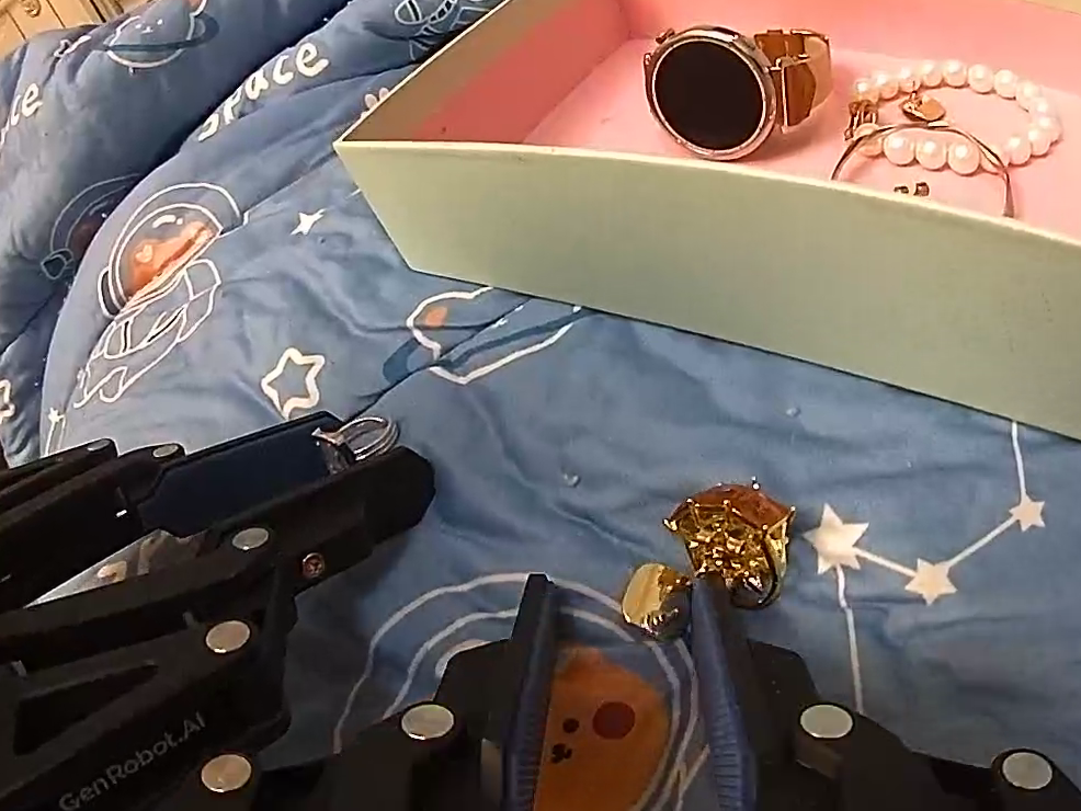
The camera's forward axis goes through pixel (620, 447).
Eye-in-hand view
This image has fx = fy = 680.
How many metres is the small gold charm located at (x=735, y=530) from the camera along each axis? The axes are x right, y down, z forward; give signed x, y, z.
0.020, 0.020, 0.119
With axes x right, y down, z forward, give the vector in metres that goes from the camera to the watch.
0.029, -0.093, 0.173
